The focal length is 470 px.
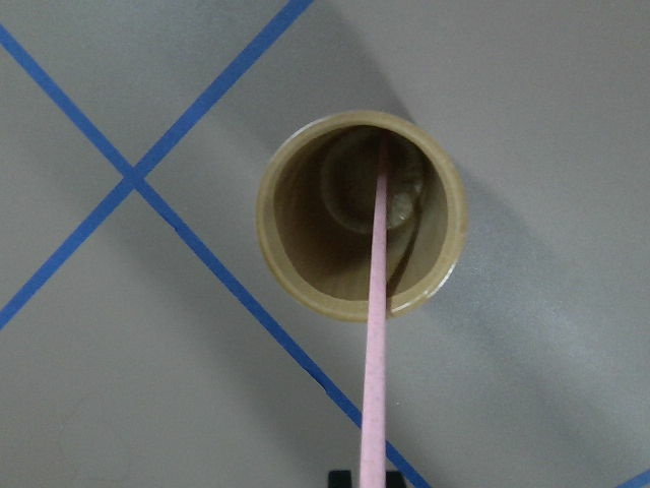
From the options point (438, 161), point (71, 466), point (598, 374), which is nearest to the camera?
point (438, 161)

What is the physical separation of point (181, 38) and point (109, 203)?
123 millimetres

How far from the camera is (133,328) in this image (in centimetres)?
35.2

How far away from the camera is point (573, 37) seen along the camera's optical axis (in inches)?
10.36

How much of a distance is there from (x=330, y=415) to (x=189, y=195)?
0.189 metres

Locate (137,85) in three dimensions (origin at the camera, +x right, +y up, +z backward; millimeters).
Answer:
(-122, 101, -303)

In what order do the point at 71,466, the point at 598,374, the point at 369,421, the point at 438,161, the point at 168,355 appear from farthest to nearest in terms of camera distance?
the point at 71,466 → the point at 168,355 → the point at 598,374 → the point at 438,161 → the point at 369,421

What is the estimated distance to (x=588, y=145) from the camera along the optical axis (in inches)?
10.90

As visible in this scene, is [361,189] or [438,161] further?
[361,189]

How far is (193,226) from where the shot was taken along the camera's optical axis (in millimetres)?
325

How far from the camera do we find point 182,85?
0.299 meters

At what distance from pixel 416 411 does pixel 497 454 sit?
6.6cm

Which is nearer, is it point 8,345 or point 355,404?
point 355,404

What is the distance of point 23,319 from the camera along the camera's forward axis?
363mm

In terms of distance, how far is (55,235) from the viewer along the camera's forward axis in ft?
1.115

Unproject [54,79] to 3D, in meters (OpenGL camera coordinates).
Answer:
(-0.179, 0.107, -0.309)

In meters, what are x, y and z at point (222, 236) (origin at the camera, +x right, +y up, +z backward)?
(-0.071, 0.004, -0.324)

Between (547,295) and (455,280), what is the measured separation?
5.9 cm

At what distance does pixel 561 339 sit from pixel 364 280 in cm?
17.1

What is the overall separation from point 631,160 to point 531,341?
0.127 meters

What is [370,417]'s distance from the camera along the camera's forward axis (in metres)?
0.137

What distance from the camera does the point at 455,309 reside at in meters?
0.314

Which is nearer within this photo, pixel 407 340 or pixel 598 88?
pixel 598 88
